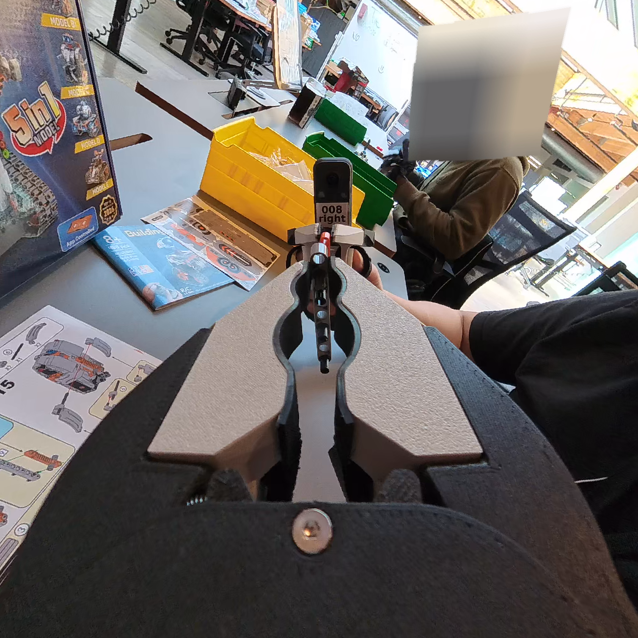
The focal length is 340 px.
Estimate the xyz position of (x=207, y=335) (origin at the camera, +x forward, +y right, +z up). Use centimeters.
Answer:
(9.5, -3.1, -0.4)

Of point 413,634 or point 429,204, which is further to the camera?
point 429,204

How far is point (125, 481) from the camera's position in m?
0.06

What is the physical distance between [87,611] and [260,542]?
0.02m

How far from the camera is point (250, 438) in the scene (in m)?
0.07

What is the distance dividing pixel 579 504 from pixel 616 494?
348mm

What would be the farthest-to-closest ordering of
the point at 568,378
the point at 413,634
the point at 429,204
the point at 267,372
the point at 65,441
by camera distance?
the point at 429,204, the point at 568,378, the point at 65,441, the point at 267,372, the point at 413,634

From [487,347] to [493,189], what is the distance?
29.75 inches

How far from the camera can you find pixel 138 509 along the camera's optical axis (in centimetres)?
5.9

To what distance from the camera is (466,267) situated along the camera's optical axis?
4.314 ft

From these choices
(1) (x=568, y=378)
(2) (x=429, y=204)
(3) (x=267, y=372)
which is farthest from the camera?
(2) (x=429, y=204)

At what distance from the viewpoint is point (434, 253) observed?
1.16 metres

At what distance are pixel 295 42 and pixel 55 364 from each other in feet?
4.88

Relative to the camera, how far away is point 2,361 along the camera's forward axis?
0.25 m

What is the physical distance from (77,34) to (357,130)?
5.063 ft

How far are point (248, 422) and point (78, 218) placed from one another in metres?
0.34

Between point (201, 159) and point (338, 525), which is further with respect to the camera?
point (201, 159)

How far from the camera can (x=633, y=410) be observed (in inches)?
12.73

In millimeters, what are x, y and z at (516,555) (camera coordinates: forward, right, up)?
(50, 28, -33)

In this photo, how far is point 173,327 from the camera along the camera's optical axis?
353mm

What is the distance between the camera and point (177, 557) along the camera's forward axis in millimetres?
51

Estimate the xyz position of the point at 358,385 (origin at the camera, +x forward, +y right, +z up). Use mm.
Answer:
(79, 9, -15)
